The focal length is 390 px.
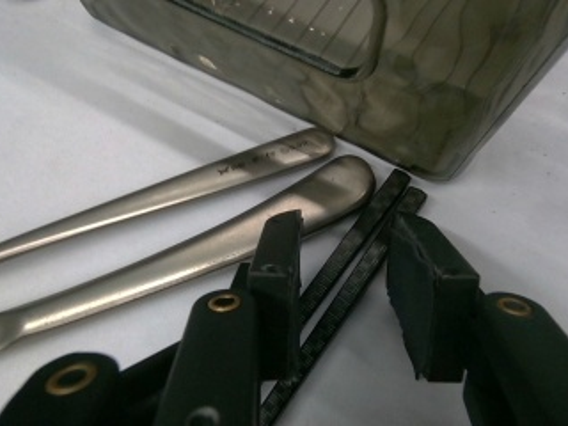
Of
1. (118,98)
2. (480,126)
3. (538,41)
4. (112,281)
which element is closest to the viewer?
(538,41)

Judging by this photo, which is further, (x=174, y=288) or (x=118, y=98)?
(x=118, y=98)

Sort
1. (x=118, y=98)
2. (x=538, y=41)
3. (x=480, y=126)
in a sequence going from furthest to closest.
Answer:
(x=118, y=98) > (x=480, y=126) > (x=538, y=41)

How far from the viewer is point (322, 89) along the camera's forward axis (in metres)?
0.107

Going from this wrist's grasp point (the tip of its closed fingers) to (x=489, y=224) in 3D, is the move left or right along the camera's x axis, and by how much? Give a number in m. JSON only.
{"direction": "right", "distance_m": 0.046}

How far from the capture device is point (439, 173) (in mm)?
112

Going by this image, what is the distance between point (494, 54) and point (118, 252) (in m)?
0.111

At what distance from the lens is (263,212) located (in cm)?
11.5

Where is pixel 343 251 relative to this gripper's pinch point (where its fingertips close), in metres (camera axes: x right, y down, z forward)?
(0.002, 0.005, 0.000)

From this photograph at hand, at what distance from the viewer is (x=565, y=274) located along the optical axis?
0.105m

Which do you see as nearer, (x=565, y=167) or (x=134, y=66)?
(x=565, y=167)

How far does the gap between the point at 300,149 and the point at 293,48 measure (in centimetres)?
3.2

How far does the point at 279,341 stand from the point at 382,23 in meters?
0.065

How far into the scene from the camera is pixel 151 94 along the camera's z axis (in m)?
0.138

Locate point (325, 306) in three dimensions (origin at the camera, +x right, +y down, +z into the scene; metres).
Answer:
(0.012, 0.027, 0.109)

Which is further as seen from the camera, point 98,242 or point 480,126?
point 98,242

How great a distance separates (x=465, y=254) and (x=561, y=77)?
7.6 cm

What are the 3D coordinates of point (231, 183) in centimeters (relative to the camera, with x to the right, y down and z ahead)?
(-1.6, -0.9, 12.0)

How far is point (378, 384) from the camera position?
100mm

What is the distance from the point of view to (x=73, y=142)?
5.26 inches

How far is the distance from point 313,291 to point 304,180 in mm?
34

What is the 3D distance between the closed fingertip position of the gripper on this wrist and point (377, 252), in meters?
0.013

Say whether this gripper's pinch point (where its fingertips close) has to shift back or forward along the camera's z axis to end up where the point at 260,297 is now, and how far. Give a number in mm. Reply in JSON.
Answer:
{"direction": "back", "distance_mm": 42}

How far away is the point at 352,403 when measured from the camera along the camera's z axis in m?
0.100

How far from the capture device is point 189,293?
0.113 metres

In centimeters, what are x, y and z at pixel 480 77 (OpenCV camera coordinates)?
(3.9, -2.7, 7.4)

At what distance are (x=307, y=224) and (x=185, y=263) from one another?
3.7 centimetres
